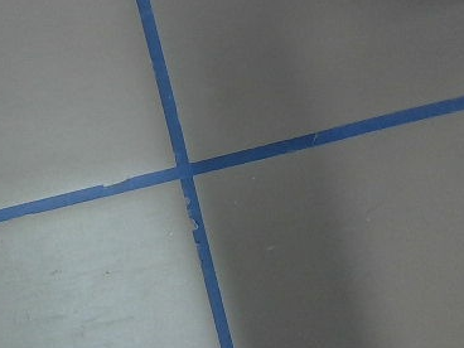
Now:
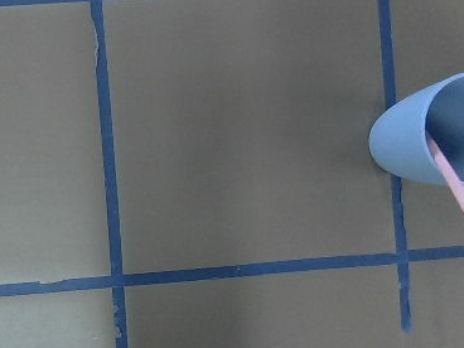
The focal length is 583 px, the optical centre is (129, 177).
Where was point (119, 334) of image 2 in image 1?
[195, 226]
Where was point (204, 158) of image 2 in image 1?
[260, 18]
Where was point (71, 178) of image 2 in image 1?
[116, 69]
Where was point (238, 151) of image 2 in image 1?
[299, 4]
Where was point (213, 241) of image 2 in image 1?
[284, 110]
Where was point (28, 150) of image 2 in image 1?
[65, 47]
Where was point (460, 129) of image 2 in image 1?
out of view
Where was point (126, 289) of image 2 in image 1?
[195, 178]
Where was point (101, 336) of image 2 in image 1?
[177, 230]
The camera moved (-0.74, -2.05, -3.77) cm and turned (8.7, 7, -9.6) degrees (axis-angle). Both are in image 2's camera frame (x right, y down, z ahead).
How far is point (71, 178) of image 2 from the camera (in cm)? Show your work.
Same point in image 1: (116, 69)
Lens distortion: small
With the camera's turn undone = (116, 69) rotated by (-8.7, -7, 9.6) degrees = (56, 151)
Disparity in y = 151 - 178 = -27 px
Pixels from centre = 151 - 177 = -26 px
Depth = (focal length * move down - pixels from centre * move ahead) / disparity = (583 * (-2.05) - (-26) * (-3.77)) / (-27) = (-1195.15 - 98.02) / (-27) = -1293.17 / (-27) = 47.9 cm
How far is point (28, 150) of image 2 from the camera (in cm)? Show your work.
Same point in image 1: (65, 47)
Lens distortion: small
With the camera's turn undone = (65, 47) rotated by (-8.7, -7, 9.6) degrees = (9, 121)
Disparity in y = 121 - 150 = -29 px
Pixels from centre = 121 - 177 = -56 px
Depth = (focal length * move down - pixels from centre * move ahead) / disparity = (583 * (-2.05) - (-56) * (-3.77)) / (-29) = (-1195.15 - 211.12) / (-29) = -1406.27 / (-29) = 48.5 cm
